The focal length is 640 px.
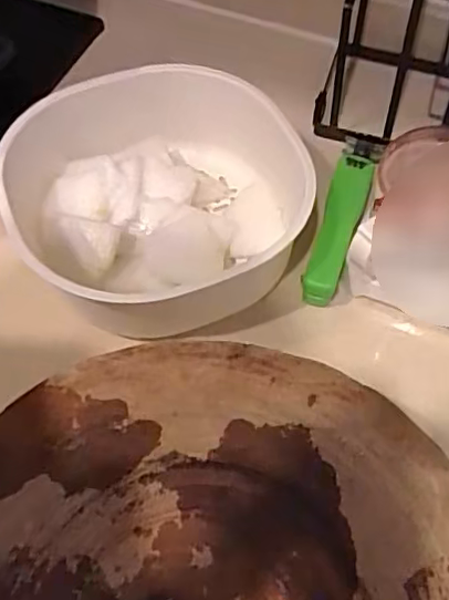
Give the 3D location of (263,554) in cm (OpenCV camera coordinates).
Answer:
(2.0, 12.9, 31.7)

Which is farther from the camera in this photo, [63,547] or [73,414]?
[73,414]

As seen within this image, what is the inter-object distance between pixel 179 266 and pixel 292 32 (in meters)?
0.320

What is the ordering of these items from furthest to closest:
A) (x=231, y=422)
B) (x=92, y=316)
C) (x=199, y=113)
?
(x=199, y=113), (x=92, y=316), (x=231, y=422)

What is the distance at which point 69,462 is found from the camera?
13.77 inches

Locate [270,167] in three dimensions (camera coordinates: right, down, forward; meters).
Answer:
(0.038, -0.107, 0.524)

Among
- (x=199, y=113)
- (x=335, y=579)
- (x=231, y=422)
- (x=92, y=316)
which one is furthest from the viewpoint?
(x=199, y=113)

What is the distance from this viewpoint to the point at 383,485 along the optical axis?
0.332m

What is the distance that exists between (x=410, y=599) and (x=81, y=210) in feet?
1.174

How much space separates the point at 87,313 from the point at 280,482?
21.4 centimetres

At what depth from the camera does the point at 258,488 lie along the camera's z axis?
337 millimetres

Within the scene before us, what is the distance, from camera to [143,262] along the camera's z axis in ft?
1.623

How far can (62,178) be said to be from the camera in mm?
524

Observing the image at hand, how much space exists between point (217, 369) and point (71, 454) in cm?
9.2

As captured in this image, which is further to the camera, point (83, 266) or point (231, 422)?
point (83, 266)

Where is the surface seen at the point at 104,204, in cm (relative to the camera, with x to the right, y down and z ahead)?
(-9.2, -7.3, 51.1)

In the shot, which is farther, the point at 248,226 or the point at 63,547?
the point at 248,226

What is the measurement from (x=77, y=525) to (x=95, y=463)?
0.033 meters

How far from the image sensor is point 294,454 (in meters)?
0.345

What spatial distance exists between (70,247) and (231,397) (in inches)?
8.17

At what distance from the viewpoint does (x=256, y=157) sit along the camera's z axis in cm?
53.3

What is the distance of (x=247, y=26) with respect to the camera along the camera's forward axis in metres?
0.687

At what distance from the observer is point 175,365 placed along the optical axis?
378 millimetres
